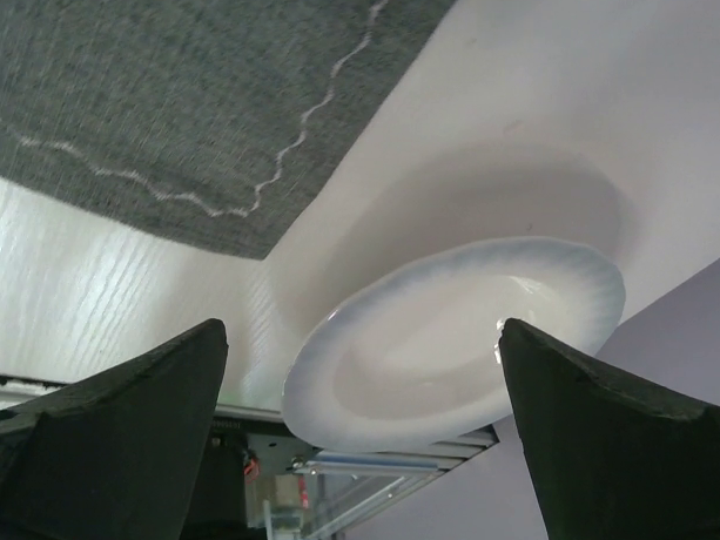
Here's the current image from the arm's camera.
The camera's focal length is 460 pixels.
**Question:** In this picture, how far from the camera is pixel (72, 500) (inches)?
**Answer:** 2.8

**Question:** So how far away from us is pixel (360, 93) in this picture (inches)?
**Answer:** 6.8

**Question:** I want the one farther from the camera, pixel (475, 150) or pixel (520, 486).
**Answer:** pixel (520, 486)

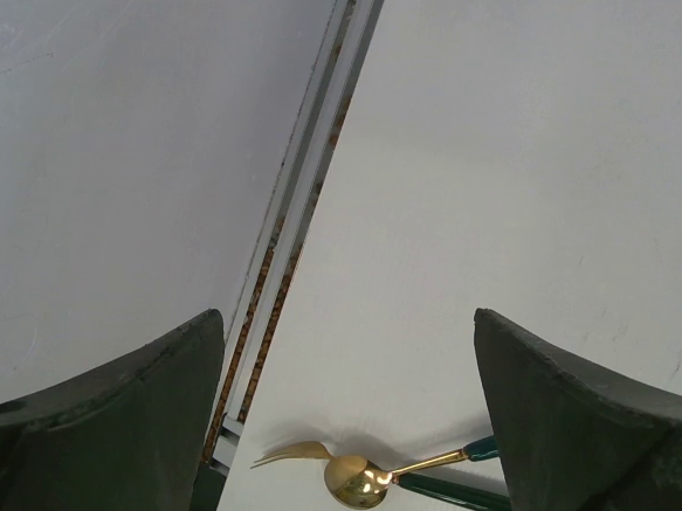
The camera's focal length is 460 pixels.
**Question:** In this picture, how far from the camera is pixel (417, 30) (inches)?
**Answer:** 12.6

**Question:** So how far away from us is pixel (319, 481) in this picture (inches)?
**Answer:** 13.0

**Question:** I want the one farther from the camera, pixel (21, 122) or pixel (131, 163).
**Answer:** pixel (131, 163)

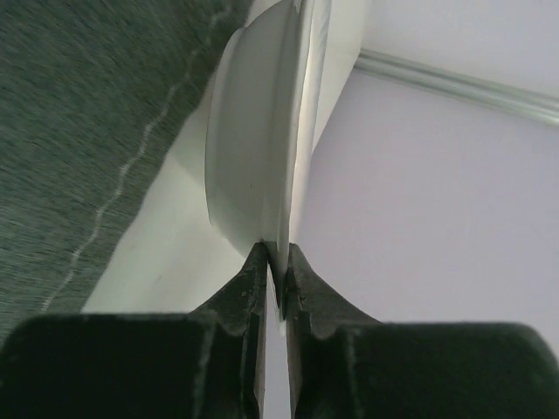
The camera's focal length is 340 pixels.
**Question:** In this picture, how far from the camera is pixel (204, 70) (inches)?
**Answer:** 7.3

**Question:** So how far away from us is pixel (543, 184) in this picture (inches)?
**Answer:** 20.0

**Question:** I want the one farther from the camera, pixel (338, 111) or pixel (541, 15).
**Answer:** pixel (338, 111)

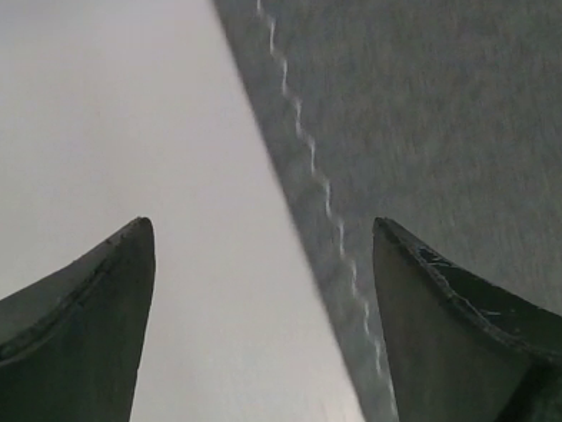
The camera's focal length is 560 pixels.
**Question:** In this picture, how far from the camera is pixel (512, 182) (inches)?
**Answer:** 11.9

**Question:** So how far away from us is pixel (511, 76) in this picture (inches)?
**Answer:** 11.6

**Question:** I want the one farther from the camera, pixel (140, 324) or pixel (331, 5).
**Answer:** pixel (331, 5)

